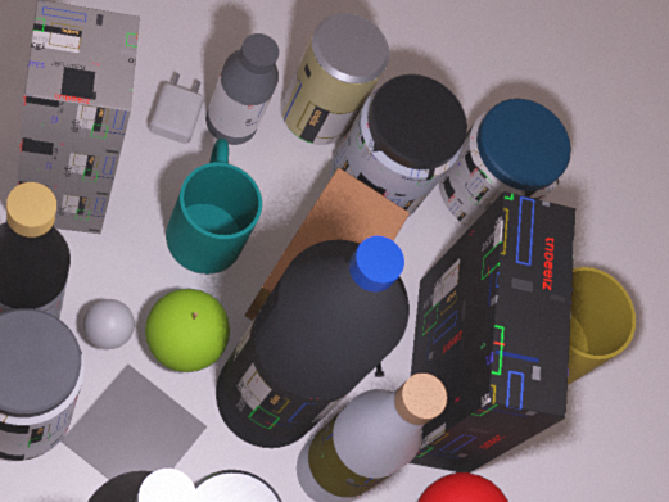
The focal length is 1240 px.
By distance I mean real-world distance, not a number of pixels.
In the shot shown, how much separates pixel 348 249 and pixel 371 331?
0.053 meters

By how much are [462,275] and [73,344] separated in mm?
306

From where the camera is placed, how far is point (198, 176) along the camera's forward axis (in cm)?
99.3

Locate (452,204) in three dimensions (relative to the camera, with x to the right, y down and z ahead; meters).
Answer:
(0.106, -0.041, 1.104)

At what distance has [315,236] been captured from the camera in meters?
0.995

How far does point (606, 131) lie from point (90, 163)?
53.4cm

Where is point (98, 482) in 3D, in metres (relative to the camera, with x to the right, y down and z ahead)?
(-0.181, 0.177, 0.952)

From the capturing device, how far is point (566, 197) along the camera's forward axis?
3.805 feet

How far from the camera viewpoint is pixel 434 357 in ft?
3.256

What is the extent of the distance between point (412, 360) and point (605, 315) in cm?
17.3

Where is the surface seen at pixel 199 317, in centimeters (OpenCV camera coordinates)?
(-10.4, 5.1, 95.6)

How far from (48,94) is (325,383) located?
26.3 cm

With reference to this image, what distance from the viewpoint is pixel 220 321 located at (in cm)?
96.6

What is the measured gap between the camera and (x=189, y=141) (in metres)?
1.072

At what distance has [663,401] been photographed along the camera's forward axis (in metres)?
1.107

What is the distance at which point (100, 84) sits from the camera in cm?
83.0

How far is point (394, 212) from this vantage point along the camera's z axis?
102.2cm
